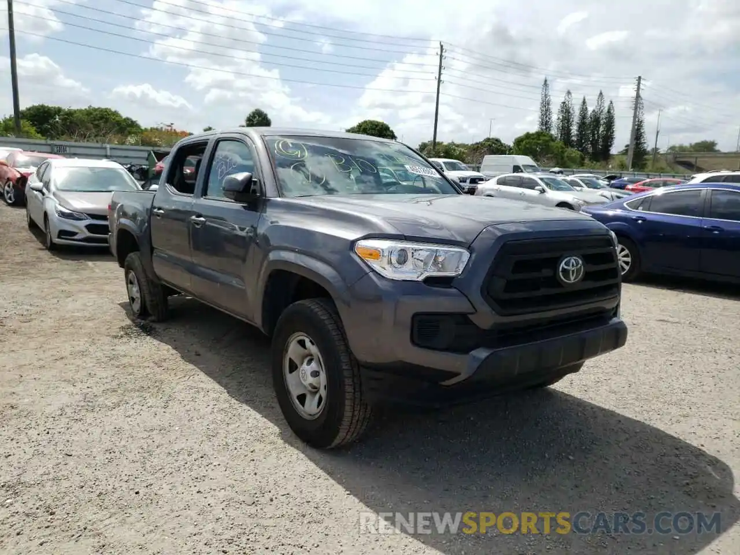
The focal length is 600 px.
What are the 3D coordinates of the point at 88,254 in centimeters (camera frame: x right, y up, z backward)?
(-475, 38, -1005)

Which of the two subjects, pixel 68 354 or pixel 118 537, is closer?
pixel 118 537

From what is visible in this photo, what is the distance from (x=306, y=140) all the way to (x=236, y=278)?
3.76 ft

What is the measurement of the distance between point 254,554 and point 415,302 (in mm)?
1312

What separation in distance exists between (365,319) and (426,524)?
3.29 ft

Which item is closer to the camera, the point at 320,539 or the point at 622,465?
the point at 320,539

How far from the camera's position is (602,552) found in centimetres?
261

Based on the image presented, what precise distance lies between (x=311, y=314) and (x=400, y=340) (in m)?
0.64

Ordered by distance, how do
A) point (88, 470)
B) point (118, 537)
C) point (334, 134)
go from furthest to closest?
point (334, 134)
point (88, 470)
point (118, 537)

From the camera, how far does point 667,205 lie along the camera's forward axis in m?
8.71

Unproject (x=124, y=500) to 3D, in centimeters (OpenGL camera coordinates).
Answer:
(-120, -109, -292)

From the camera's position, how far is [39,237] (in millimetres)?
11594

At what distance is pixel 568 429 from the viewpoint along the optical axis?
3.80 meters

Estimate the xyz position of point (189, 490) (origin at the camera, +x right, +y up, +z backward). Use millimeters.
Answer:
(-913, -1080, -3025)

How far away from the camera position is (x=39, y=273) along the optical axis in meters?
8.28

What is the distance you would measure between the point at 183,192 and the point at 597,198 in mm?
15129

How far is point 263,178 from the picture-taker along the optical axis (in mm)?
3998

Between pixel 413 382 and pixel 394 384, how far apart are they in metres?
0.10

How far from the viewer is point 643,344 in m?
5.68

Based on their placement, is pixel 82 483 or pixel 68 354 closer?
pixel 82 483

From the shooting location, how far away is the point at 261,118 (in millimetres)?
71375

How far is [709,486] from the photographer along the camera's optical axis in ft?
10.4

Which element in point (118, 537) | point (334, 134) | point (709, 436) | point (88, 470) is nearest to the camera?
point (118, 537)
